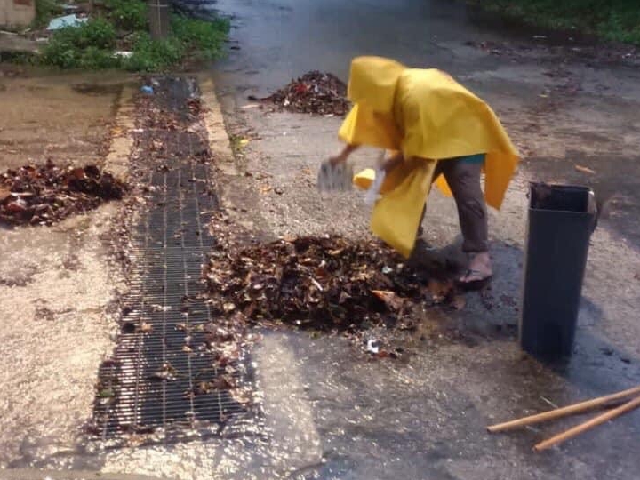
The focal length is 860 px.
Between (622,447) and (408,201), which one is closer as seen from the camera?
(622,447)

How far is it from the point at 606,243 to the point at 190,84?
6011mm

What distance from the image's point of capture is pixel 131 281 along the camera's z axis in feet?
16.1

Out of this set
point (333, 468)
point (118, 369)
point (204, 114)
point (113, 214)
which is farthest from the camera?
point (204, 114)

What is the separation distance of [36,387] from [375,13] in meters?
15.7

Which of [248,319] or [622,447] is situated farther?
[248,319]

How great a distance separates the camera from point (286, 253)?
16.7ft

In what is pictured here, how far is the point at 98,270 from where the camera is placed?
503 cm

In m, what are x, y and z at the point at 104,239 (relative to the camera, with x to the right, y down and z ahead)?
(-1.36, 0.00, 5.48)

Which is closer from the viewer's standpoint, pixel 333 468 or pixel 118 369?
pixel 333 468

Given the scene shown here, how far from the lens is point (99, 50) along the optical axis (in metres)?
11.2

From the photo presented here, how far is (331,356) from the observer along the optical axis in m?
4.18

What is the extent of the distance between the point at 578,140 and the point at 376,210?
4.05 meters

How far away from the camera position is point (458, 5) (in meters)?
20.7

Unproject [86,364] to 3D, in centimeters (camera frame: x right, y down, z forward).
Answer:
(-108, 58, 402)

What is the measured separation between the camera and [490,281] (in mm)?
5004

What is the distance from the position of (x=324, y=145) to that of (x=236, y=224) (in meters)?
2.33

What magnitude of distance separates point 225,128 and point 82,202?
2564mm

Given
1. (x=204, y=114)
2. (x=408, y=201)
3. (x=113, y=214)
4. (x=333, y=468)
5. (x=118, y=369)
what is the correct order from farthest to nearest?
(x=204, y=114) > (x=113, y=214) > (x=408, y=201) > (x=118, y=369) > (x=333, y=468)

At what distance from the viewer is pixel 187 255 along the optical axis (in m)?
5.28

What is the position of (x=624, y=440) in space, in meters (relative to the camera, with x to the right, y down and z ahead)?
(1.26, 0.83, 3.56)

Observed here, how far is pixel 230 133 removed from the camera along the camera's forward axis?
26.8 ft

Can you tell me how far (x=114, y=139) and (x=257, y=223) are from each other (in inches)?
97.6
